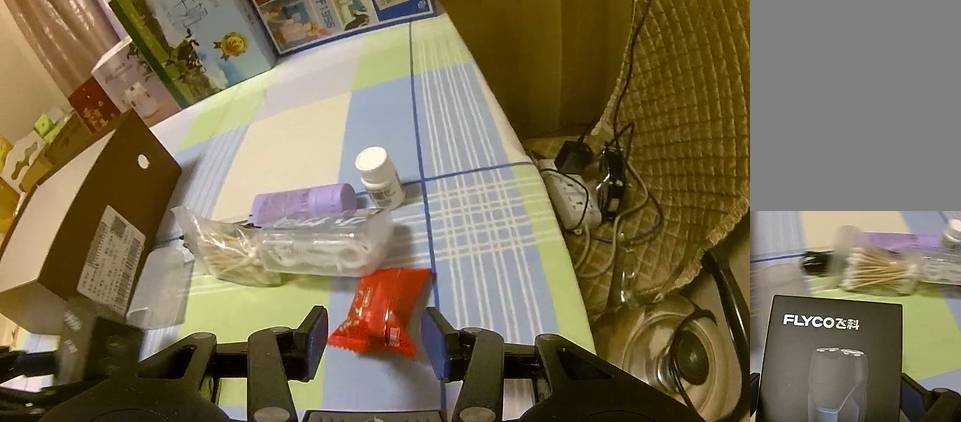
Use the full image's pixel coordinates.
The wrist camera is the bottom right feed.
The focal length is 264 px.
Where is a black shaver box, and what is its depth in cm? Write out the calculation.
Location: (832, 368)
Edges: (762, 369), (900, 379)
Size in pixels = sqrt((900 - 762)**2 + (379 - 369)**2) = 138 px
Physical size ~ 7.0 cm
Distance = focal length * physical size / size in pixels = 264 * 7.0 / 138 = 13.4 cm
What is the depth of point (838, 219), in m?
0.34
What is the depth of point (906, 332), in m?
0.26
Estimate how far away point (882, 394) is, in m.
0.12
